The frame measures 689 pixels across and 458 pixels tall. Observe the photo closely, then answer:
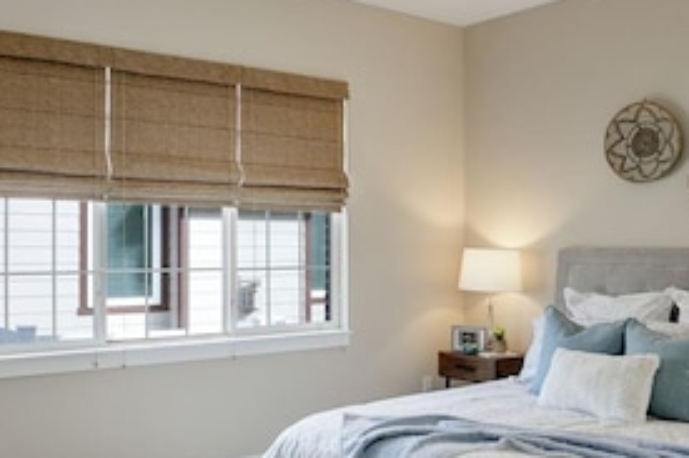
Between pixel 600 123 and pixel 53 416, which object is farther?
pixel 600 123

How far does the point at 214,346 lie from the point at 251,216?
30.4 inches

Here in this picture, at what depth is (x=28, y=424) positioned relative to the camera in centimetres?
371

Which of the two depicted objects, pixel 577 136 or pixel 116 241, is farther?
pixel 577 136

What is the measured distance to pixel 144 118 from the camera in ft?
13.5

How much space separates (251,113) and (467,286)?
1.73 m

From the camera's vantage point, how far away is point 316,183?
15.8ft

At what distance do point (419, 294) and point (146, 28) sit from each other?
2.40 meters

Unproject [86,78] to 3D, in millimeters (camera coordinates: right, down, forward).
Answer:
(-1254, -728, 3905)

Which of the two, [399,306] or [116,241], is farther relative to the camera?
[399,306]

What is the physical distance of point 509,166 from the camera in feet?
17.7

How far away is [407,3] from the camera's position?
511 centimetres

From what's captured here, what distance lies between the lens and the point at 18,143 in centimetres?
367

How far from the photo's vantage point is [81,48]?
386 cm

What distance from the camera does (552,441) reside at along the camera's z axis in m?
2.98

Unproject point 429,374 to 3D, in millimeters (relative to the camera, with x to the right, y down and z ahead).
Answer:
(538, 945, 5437)

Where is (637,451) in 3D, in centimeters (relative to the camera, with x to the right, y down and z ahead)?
(97, 75, 286)

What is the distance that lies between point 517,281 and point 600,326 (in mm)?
1237

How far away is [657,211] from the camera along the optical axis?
185 inches

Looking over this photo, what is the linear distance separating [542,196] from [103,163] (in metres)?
2.70

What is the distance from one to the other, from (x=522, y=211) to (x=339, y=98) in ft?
4.51
